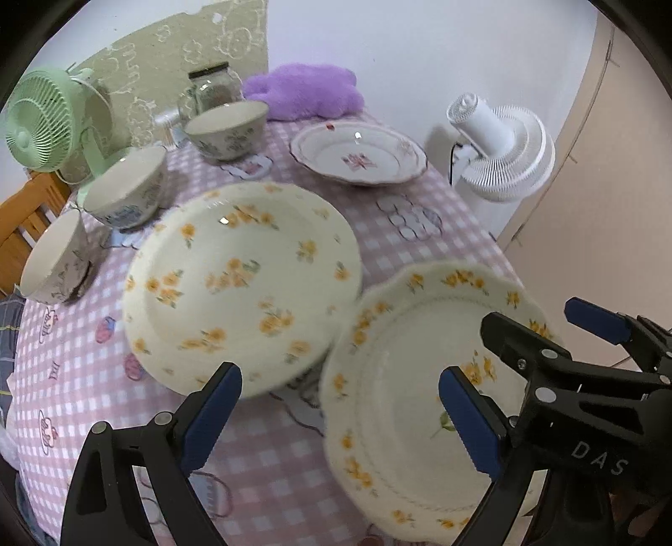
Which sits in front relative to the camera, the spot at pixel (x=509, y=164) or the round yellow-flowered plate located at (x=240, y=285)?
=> round yellow-flowered plate located at (x=240, y=285)
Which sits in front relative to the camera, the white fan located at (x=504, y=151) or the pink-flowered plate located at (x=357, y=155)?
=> pink-flowered plate
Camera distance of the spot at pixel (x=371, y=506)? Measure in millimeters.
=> 101
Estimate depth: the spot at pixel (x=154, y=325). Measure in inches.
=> 6
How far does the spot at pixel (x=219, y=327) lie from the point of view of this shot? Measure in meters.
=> 0.18
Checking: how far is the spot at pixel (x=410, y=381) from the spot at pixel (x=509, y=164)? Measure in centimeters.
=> 54
